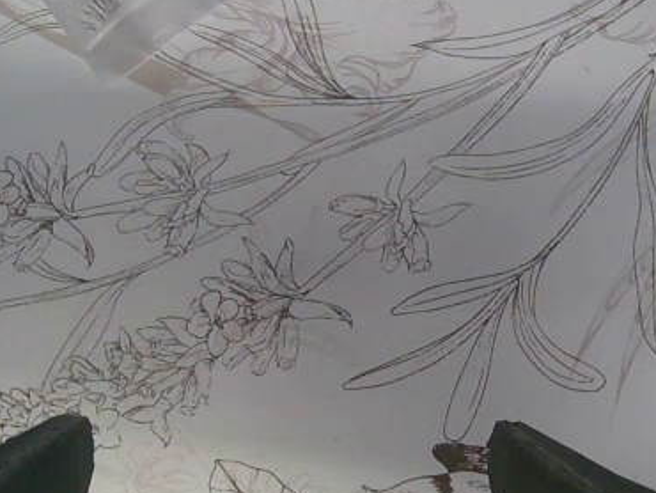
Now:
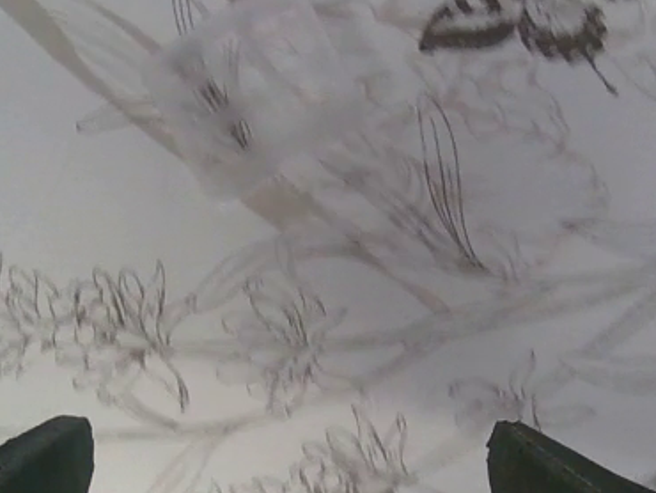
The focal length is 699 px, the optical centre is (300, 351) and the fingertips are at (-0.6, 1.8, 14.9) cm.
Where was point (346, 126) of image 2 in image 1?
[213, 0]
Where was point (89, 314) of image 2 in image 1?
[3, 197]
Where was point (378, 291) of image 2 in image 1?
[256, 132]
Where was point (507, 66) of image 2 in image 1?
out of view
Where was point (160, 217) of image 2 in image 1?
[59, 103]
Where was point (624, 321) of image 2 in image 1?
[485, 119]
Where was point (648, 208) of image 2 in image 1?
[492, 19]
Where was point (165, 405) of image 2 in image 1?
[74, 264]
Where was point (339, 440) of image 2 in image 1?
[233, 271]
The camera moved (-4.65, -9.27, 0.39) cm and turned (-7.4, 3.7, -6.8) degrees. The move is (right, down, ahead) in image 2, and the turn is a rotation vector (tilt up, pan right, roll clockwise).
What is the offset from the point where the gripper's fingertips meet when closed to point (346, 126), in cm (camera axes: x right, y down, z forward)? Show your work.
Same point in image 1: (213, 0)
Lens distortion: small
Without the rotation = (213, 0) rotated by (7.4, -3.7, 6.8) degrees = (210, -137)
Shift in y = -137 - 126 = -263 px
Pixels from centre = -137 - 351 = -488 px
Depth = (focal length · move down - pixels from centre · move ahead) / shift = (699 · (-9.27) - (-488) · 0.39) / (-263) = (-6479.73 - (-190.32)) / (-263) = -6289.41 / (-263) = 23.9 cm
Right of the camera = (x - centre x) · depth / focal length = (346 - 300) · 23.9 / 699 = 1.6 cm
Down from the camera = (y - centre y) · depth / focal length = (126 - 351) · 23.9 / 699 = -7.7 cm
Offset = (right, down, depth) - fingertips = (1.6, -7.7, 23.9) - (-0.6, 1.8, 14.9) = (2.2, -9.5, 9.0) cm
If I closed now, would that point be between the fingertips? no
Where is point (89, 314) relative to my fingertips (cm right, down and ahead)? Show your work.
Same point in image 1: (3, 197)
Lens distortion: small
Without the rotation = (3, 197) rotated by (7.4, -3.7, 6.8) degrees = (-38, 53)
Shift in y = 53 - 314 = -261 px
Pixels from centre = 53 - 351 = -298 px
Depth = (focal length · move down - pixels from centre · move ahead) / shift = (699 · (-9.27) - (-298) · 0.39) / (-261) = (-6479.73 - (-116.22)) / (-261) = -6363.51 / (-261) = 24.4 cm
Right of the camera = (x - centre x) · depth / focal length = (89 - 300) · 24.4 / 699 = -7.4 cm
Down from the camera = (y - centre y) · depth / focal length = (314 - 351) · 24.4 / 699 = -1.3 cm
Offset = (right, down, depth) - fingertips = (-7.4, -1.3, 24.4) - (-0.6, 1.8, 14.9) = (-6.8, -3.1, 9.5) cm
If I closed now, would that point be between the fingertips? no
